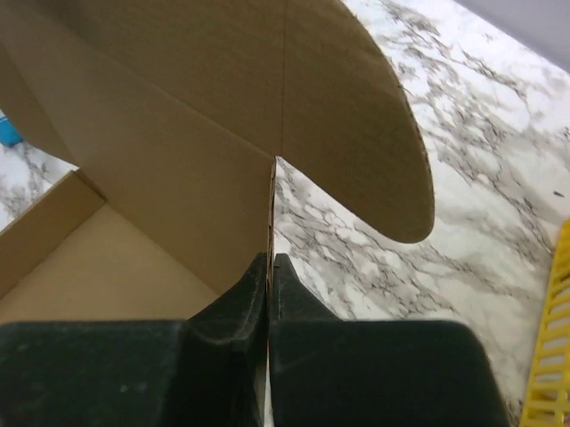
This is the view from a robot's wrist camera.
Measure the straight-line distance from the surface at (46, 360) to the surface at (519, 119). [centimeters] 51.3cm
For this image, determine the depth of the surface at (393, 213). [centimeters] 11.4cm
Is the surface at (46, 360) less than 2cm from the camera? no
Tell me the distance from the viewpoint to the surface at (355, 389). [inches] 1.2in
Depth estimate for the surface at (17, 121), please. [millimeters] 312mm
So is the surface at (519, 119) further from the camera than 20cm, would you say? yes
